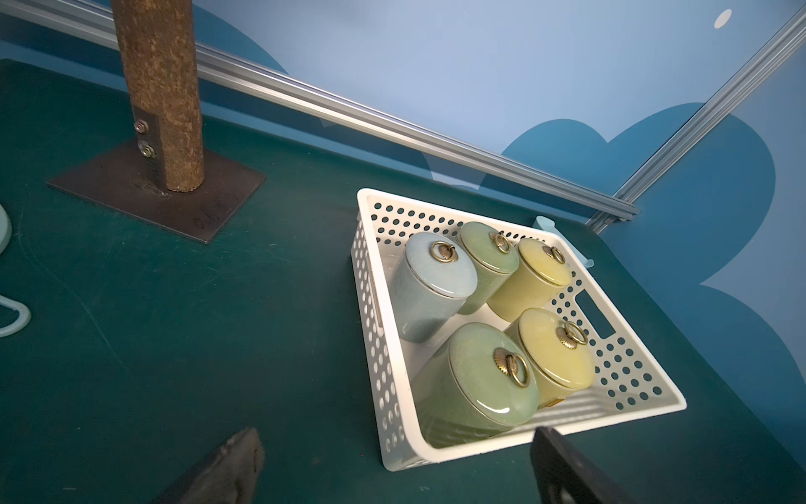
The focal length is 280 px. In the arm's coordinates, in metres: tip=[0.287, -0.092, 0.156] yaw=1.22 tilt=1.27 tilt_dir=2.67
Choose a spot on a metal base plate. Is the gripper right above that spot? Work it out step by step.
Metal base plate: pixel (157, 192)
Going straight down, the gripper lands at: (318, 501)
Offset right in the image ≈ -0.213 m
Offset up in the image ≈ 0.229 m
Image right, in the arm's axes = (cos(yaw), sin(yaw)) = (cos(1.22), sin(1.22)) = (0.344, 0.939)
Image up, in the arm's axes = (-sin(yaw), cos(yaw)) = (-0.939, 0.344)
Move = offset right × image right + offset up × image up = -0.213 × (0.344, 0.939) + 0.229 × (-0.939, 0.344) = (-0.288, -0.121) m
Target = tip + move = (0.287, -0.092) + (-0.288, -0.121) = (-0.001, -0.213) m
Length of the move = √((-0.288)² + (-0.121)²) = 0.312 m
Lined up (within 0.02 m)? 0.312 ≥ 0.02, so no
